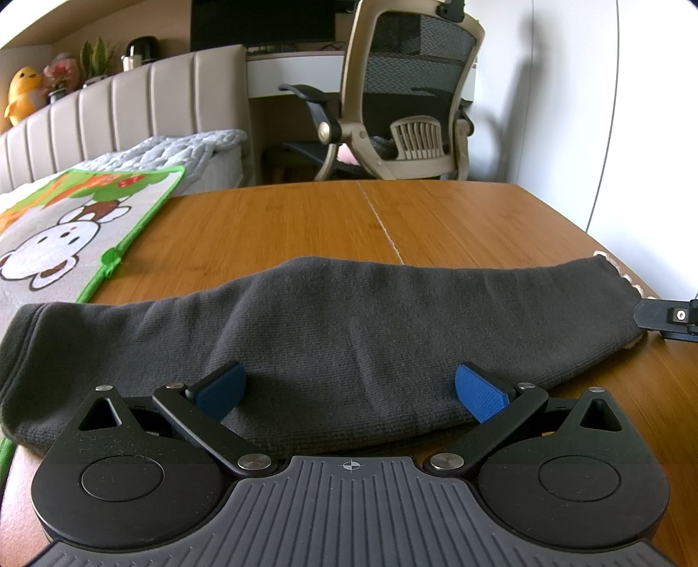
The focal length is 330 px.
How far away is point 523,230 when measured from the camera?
316 mm

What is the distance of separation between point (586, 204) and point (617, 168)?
14.7 cm

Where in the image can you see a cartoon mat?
[66, 231]

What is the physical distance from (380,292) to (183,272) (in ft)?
0.537

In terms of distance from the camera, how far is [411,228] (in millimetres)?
306

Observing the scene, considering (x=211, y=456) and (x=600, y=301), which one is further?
(x=600, y=301)

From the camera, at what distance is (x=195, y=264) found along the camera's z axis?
0.830 ft

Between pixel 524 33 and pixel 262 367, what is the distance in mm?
1190

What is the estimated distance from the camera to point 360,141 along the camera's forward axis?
72.0 centimetres

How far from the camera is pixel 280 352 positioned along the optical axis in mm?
158

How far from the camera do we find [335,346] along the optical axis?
16.3cm

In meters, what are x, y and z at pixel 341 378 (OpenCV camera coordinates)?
(-0.004, 0.042, 0.151)

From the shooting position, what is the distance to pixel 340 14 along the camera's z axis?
1.155m

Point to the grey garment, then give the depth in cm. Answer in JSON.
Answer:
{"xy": [332, 332], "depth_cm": 16.9}

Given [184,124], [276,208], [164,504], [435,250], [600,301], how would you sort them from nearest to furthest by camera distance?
1. [164,504]
2. [600,301]
3. [435,250]
4. [276,208]
5. [184,124]

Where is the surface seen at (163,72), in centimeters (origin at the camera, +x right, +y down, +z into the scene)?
(-67.7, -78.7, 84.1)

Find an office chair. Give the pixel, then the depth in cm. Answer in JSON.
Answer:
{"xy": [406, 96], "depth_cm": 76.1}

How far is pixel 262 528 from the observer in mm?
42

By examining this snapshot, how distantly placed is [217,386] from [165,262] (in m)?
0.196

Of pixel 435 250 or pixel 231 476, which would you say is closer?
pixel 231 476
